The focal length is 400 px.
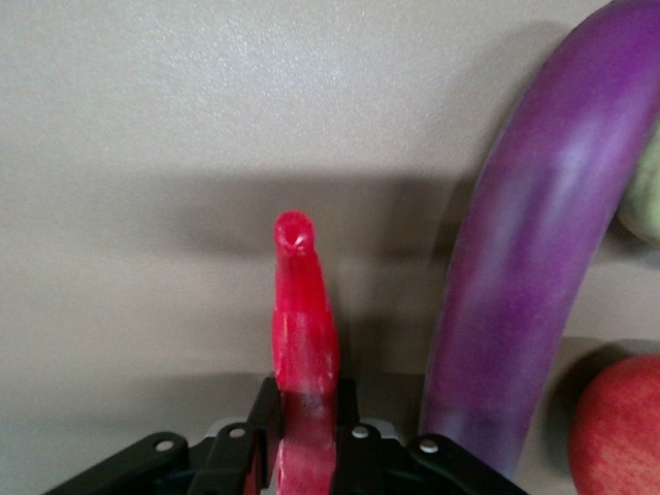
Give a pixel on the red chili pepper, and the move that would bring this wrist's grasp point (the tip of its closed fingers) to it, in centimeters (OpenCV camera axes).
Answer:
(304, 330), offset (0.1, -3.7, -3.3)

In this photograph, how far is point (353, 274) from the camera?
15.0cm

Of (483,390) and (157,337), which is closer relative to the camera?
(483,390)

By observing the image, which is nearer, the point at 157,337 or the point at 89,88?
the point at 89,88

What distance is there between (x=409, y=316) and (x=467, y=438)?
4.6 centimetres

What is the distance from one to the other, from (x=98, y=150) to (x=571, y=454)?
0.674 ft

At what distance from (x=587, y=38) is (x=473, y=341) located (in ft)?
0.300

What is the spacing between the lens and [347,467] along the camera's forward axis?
9.4cm

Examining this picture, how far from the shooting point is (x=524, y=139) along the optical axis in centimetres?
11.2

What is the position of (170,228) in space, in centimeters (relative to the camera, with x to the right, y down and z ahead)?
(-5.8, -0.8, 14.2)

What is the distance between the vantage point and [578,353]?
16.5cm

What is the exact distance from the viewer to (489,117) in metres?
0.136

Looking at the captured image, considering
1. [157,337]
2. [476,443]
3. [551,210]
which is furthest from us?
[157,337]

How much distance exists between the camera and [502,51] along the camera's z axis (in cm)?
13.1

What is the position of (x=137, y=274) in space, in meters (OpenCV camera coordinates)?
(-0.072, 0.008, 0.146)

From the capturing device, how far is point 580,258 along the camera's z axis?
0.374 feet

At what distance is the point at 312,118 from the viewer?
0.134m

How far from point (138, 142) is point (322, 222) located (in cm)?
6.8
